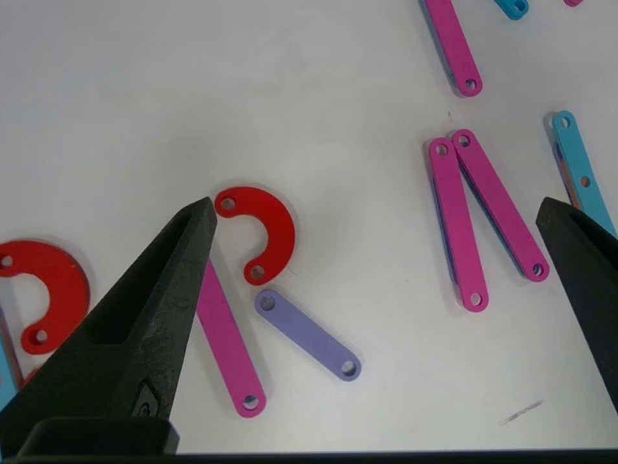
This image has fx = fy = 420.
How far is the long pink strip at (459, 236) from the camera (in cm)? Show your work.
Physical size ≈ 13.0 cm
Opposite edges: (437, 139), (477, 311)
Apparent size = √((477 − 437)² + (311 − 139)²) = 177 px
Distance = focal length × physical size / apparent size = 420 × 13.0 / 177 = 30.8 cm
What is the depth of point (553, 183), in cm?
33.6
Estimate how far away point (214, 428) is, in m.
0.266
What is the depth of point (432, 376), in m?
0.298
